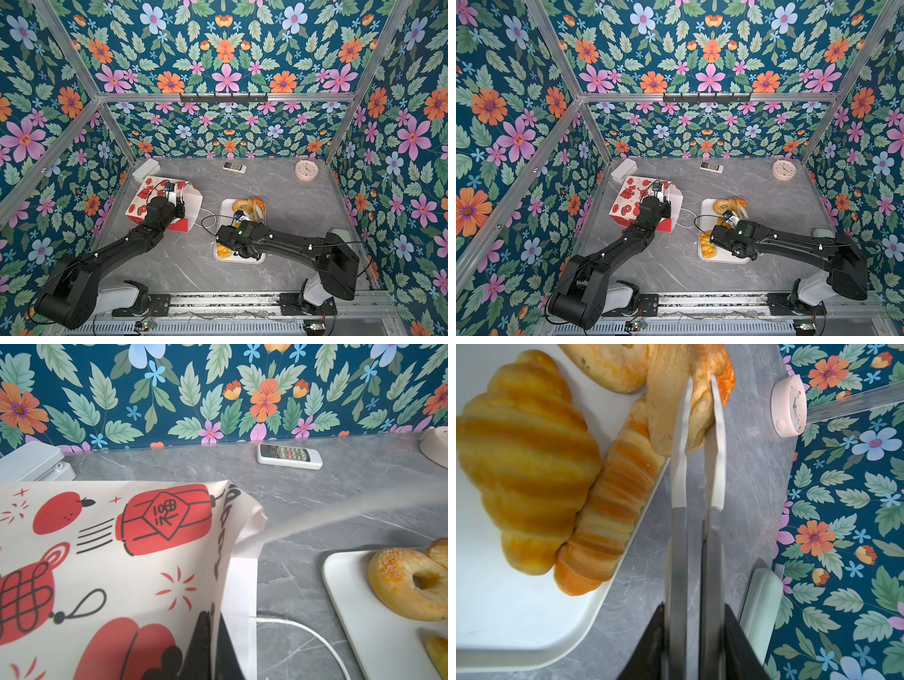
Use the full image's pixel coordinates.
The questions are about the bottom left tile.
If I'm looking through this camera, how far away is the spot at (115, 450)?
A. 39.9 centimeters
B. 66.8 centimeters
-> A
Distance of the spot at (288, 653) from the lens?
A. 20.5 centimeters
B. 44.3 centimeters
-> A
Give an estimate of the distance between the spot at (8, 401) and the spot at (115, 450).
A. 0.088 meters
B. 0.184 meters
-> B
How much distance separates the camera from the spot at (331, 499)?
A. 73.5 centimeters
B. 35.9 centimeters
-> B
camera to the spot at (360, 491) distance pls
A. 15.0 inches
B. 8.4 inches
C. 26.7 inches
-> A
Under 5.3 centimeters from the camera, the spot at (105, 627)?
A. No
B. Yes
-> A
